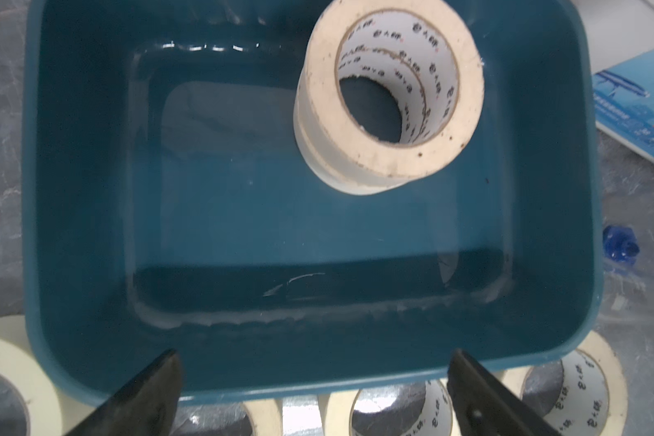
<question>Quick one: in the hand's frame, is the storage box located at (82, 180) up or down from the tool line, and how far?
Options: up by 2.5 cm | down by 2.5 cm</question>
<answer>up by 2.5 cm</answer>
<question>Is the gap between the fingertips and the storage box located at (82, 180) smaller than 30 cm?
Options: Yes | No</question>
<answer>Yes</answer>
